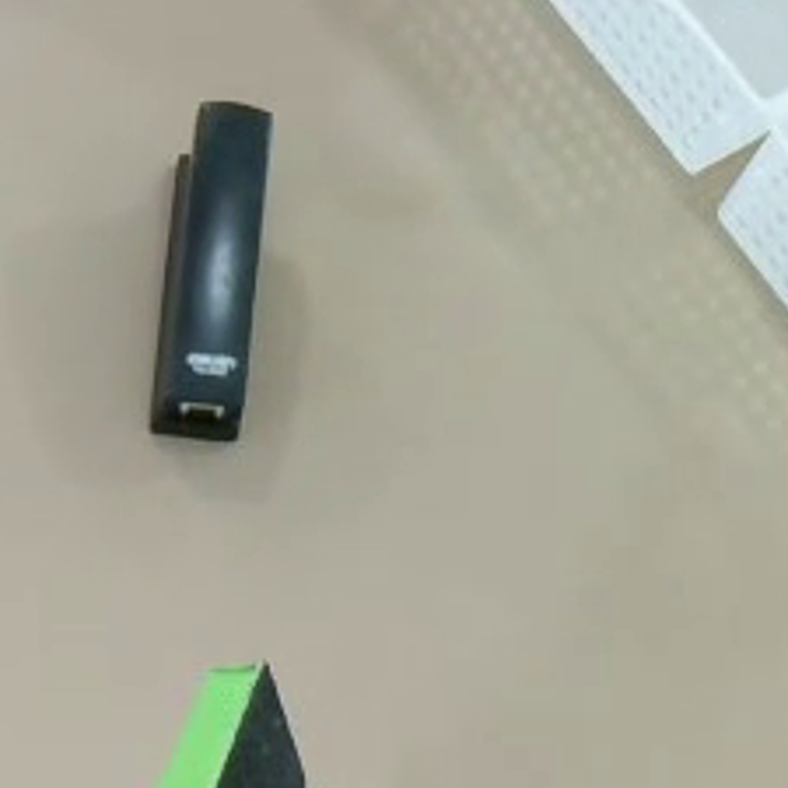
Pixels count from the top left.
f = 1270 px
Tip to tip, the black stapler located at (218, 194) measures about 120 millimetres.
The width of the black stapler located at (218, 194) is 33 millimetres.
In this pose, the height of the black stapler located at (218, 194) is 60 millimetres.
